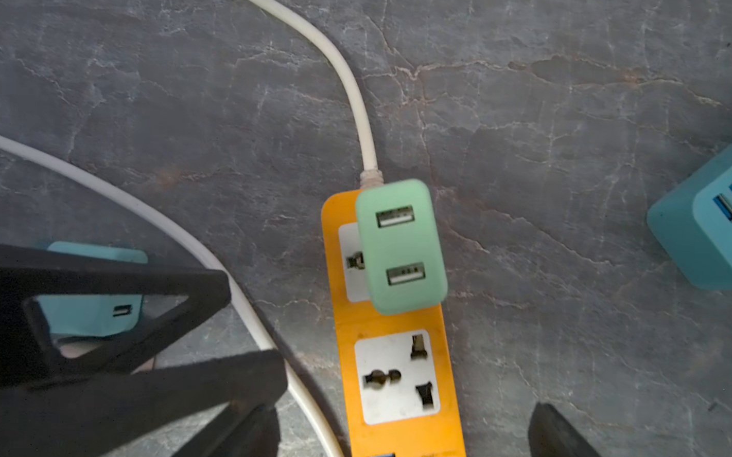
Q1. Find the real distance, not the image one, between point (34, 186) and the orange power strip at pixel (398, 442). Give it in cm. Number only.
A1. 24.5

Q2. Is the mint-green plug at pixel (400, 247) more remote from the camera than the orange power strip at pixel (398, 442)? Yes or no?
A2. No

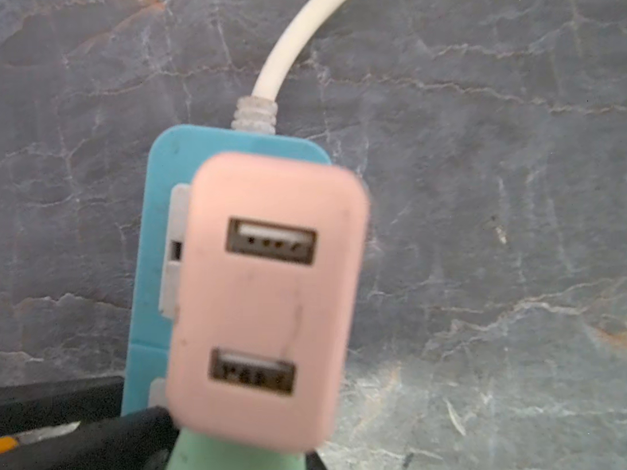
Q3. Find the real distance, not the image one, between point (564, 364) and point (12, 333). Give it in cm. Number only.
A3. 18.7

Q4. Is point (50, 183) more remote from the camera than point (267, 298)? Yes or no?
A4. Yes

